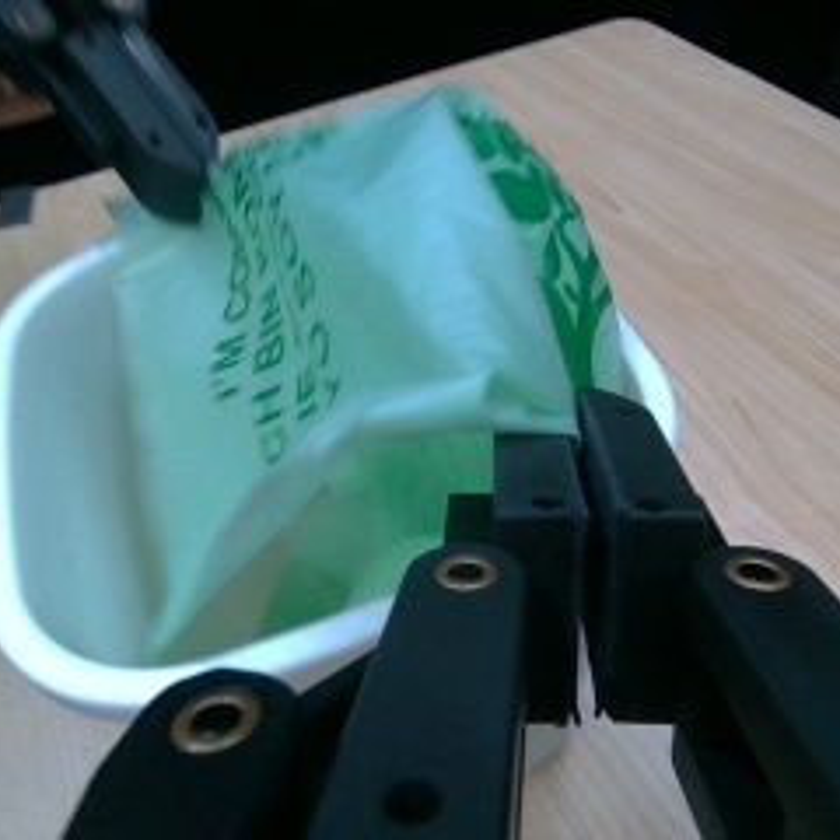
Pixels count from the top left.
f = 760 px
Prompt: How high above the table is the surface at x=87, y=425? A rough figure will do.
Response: 5 inches

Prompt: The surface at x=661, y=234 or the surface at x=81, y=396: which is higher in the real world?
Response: The surface at x=81, y=396

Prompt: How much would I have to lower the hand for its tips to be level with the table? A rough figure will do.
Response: 7 inches

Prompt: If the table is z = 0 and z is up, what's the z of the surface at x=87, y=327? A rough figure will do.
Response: 6 inches

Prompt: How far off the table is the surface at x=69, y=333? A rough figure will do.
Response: 6 inches

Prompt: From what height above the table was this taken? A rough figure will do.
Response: 10 inches

